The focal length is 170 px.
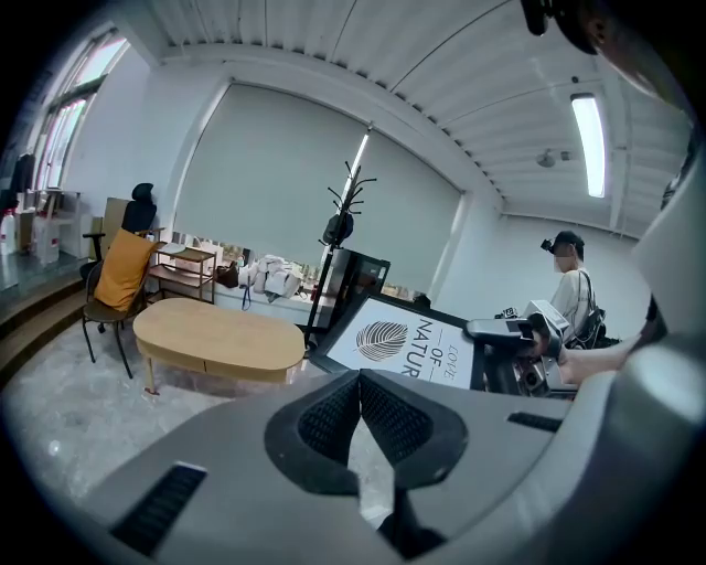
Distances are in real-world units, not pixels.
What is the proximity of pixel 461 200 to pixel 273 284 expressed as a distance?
2.85 metres

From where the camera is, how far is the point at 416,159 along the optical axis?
179.0 centimetres

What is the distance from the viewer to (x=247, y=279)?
153.2cm

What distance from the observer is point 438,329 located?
206 millimetres

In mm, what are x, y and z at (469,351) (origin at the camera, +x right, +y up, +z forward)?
(143, -87, 178)

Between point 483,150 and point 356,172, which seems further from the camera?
point 483,150

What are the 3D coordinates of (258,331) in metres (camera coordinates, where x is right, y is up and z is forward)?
(-0.589, -0.293, 0.898)

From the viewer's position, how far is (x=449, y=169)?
6.012ft

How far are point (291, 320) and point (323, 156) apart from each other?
6.032 feet

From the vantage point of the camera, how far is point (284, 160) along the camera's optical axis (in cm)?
141.6

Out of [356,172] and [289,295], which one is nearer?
[356,172]

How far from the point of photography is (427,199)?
6.580 feet

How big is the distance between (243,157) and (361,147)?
1283 mm

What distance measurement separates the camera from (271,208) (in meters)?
1.54

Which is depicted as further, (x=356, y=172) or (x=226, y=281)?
(x=226, y=281)

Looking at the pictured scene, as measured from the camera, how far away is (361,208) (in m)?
1.79

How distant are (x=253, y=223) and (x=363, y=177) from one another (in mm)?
1302

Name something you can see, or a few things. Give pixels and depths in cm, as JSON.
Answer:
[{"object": "table", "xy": [210, 337], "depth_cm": 68.0}]
